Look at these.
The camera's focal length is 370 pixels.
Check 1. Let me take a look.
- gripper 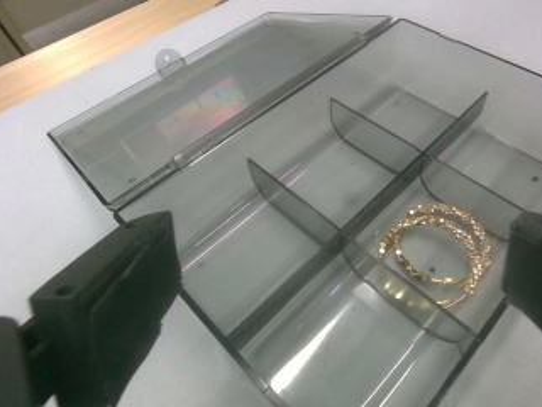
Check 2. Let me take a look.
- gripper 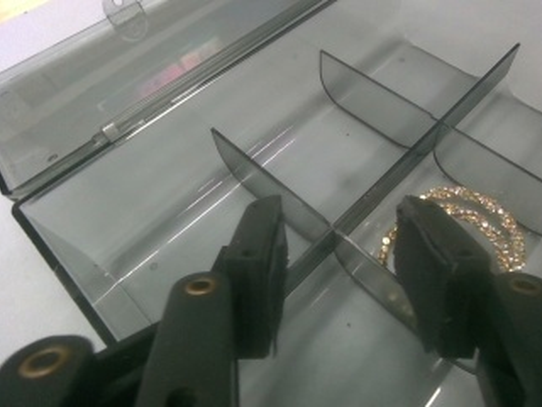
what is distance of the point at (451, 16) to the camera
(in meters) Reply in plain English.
The point at (451, 16) lies at roughly 0.195 meters from the camera.
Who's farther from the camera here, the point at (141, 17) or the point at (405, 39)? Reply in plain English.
Seen from the camera, of the point at (141, 17) and the point at (405, 39) the further one is the point at (141, 17).
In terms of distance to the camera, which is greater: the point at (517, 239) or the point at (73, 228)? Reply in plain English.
Between the point at (517, 239) and the point at (73, 228), the greater distance from the camera belongs to the point at (73, 228).
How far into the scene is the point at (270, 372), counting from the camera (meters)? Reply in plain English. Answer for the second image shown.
The estimated depth of the point at (270, 372) from the camera is 0.116 meters.
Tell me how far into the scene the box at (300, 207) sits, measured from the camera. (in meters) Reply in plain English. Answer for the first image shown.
From where the picture was taken, the box at (300, 207) is about 0.163 meters away.
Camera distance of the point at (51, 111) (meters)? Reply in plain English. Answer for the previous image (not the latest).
The z-distance from the camera to the point at (51, 111) is 0.256 meters.
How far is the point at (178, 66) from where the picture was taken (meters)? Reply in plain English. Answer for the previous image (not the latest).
The depth of the point at (178, 66) is 0.271 meters.
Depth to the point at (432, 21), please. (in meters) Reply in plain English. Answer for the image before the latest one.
As far as I can tell, the point at (432, 21) is 0.275 meters from the camera.
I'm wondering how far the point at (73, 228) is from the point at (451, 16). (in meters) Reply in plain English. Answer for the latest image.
Measured in 3D, the distance from the point at (451, 16) to the point at (73, 228) is 0.215 meters.
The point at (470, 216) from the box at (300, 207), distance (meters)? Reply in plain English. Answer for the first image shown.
The straight-line distance between the point at (470, 216) and the box at (300, 207) is 0.084 meters.
